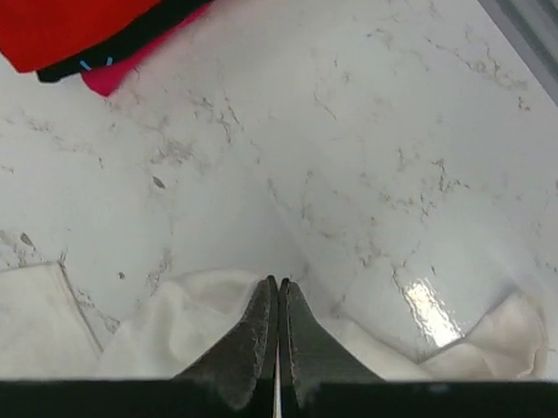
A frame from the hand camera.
Input: Where along the depth axis is the spot at pixel 70,47, counting from the camera (cm)? A rough figure will do.
Output: roughly 33 cm
Input: What's the depth of the spot at pixel 327,111 in this frame (cm)? A rough figure will do.
Output: roughly 37 cm
Input: Report the depth value at the spot at pixel 253,22. [cm] A rough figure will do.
Output: roughly 39 cm
Input: Distance, the spot at pixel 253,22 to the spot at pixel 335,24 (cm)? A rough figure will do.
Output: roughly 7 cm
Input: Looking at this photo, what's the depth of the spot at pixel 335,24 (cm)? A rough figure will do.
Output: roughly 37 cm
